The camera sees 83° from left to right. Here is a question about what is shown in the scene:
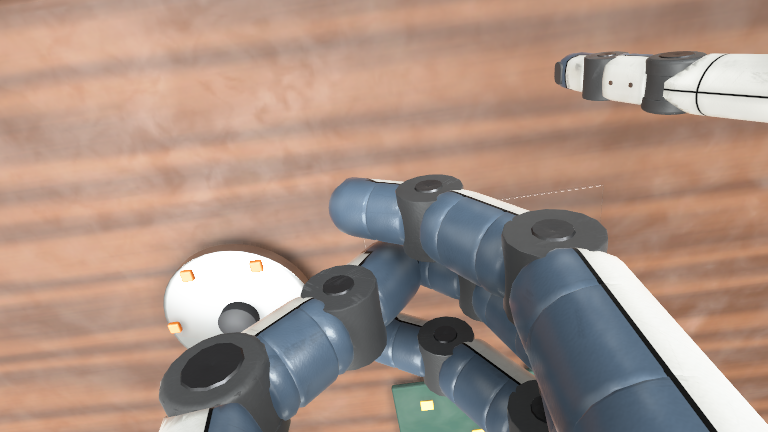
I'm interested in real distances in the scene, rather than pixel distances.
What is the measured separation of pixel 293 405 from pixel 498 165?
35.5 cm

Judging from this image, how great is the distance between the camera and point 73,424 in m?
0.56

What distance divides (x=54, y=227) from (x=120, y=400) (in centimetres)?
24.3

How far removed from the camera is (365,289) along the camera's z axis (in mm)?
107

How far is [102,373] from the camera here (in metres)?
0.52

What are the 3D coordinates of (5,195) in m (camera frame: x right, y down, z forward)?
(-0.360, -0.020, 0.416)

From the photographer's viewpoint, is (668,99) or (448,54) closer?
(668,99)

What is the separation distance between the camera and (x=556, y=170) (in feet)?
1.37

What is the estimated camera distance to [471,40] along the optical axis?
1.190ft

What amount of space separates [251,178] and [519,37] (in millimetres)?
268

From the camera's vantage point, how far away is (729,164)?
417mm

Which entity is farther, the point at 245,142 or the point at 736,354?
the point at 736,354

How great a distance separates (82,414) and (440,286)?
0.63 m

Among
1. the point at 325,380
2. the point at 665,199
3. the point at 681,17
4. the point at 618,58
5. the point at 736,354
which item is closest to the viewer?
the point at 325,380

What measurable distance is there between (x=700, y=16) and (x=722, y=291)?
30.2cm

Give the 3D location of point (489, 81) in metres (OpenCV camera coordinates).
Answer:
(0.091, -0.116, 0.378)

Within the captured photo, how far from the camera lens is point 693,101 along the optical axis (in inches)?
6.75

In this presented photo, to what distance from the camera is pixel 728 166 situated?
0.42 meters

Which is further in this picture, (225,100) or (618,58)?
(225,100)

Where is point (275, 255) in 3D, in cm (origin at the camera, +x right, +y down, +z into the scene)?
(-10.9, 4.0, 44.0)

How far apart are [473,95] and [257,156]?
0.666 feet

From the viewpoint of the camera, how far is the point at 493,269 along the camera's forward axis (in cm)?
8.1

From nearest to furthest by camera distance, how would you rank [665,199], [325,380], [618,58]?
1. [325,380]
2. [618,58]
3. [665,199]
